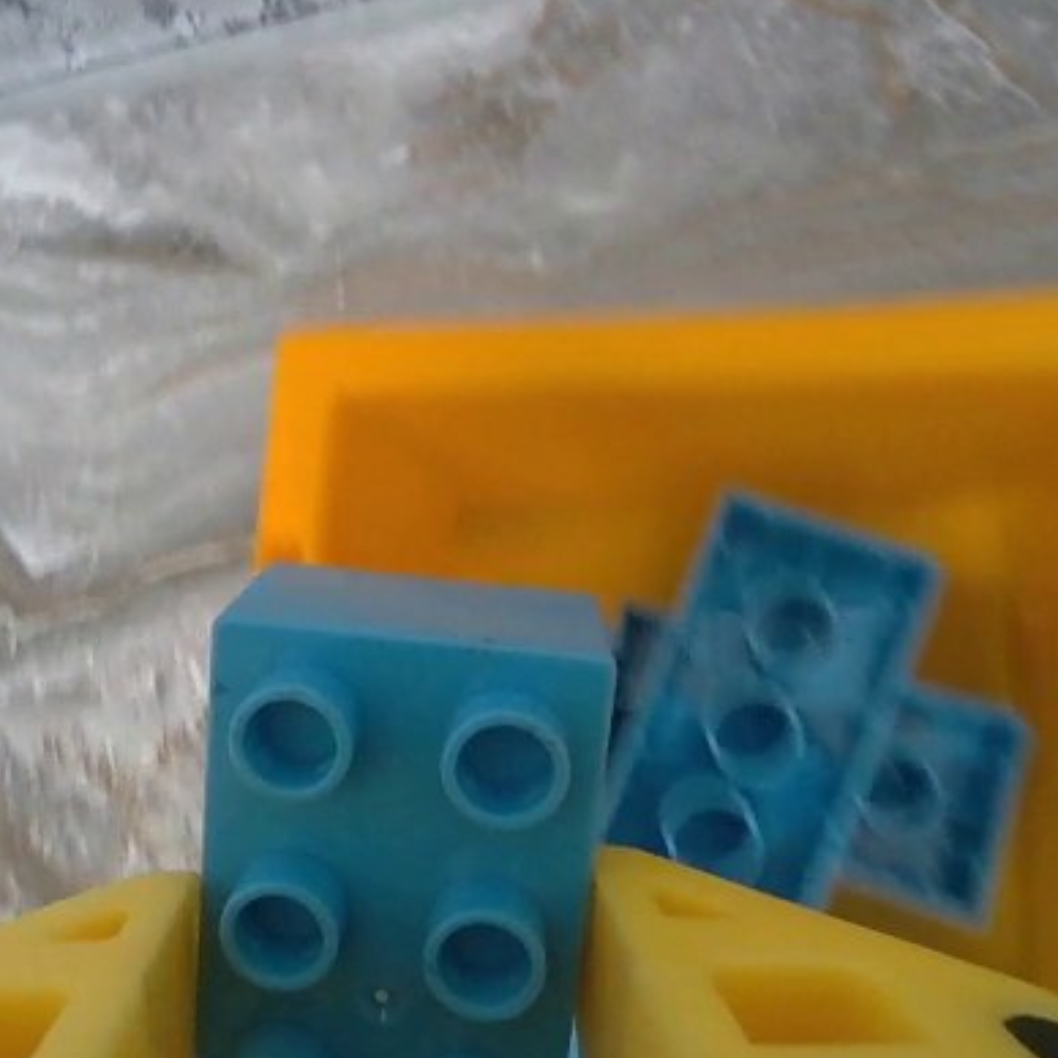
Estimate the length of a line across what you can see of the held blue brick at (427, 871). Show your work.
True size ≈ 3.1 cm
Opposite edges: (202, 861), (589, 879)
Size in pixels = sqrt((589 - 202)^2 + (879 - 861)^2) = 387 px
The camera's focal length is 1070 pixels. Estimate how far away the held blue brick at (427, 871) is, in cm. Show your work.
Depth = focal length * true size / size in pixels = 1070 * 3.1 / 387 = 8.6 cm
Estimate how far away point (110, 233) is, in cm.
26.8
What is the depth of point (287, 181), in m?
0.255
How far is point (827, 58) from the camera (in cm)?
22.2
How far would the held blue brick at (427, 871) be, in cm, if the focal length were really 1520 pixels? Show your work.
Depth = focal length * true size / size in pixels = 1520 * 3.1 / 387 = 12.2 cm
